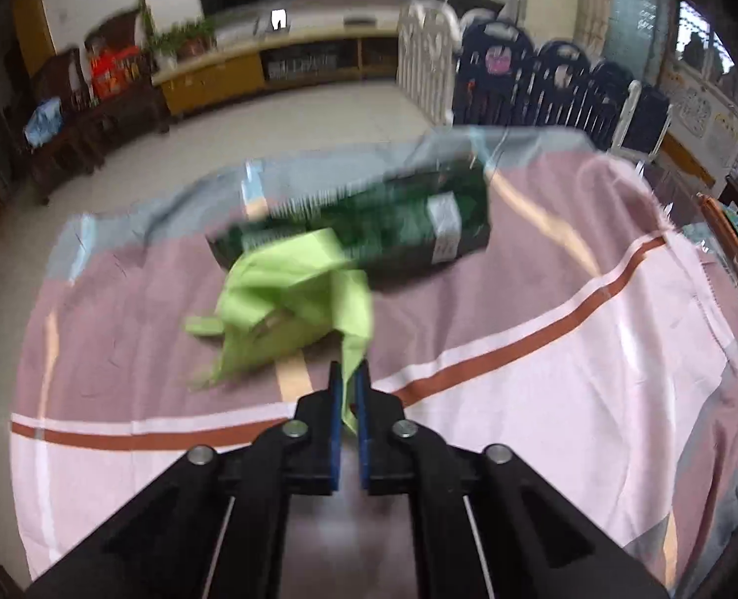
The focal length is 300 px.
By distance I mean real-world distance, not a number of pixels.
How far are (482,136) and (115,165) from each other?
2032mm

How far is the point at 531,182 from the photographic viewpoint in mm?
218

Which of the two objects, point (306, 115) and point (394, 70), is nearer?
point (306, 115)

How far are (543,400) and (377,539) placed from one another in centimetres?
10.0

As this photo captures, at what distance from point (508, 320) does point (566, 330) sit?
40 mm

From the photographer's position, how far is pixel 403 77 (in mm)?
1398

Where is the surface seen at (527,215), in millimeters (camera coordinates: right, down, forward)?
(116, -60, 194)

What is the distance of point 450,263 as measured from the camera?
166mm

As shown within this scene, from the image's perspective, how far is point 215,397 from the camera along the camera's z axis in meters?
0.13

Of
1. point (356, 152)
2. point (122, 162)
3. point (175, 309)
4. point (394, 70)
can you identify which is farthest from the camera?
point (394, 70)

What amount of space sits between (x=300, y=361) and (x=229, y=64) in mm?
1859

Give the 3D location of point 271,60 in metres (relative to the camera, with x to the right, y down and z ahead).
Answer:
(-0.538, -1.390, 1.285)

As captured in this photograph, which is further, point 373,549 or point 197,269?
point 197,269

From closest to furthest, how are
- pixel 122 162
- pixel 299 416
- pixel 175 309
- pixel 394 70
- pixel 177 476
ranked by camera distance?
1. pixel 177 476
2. pixel 299 416
3. pixel 175 309
4. pixel 122 162
5. pixel 394 70

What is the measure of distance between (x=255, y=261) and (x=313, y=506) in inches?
4.14

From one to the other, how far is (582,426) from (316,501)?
5.28 inches

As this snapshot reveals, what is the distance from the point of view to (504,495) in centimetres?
5.5

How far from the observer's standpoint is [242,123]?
1.32 m

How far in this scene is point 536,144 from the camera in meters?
0.25

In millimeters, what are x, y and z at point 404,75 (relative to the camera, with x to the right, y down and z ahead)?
(227, -1285, 1390)

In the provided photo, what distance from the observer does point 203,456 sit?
6.3 cm

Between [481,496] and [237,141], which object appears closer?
[481,496]

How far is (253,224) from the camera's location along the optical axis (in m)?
0.12
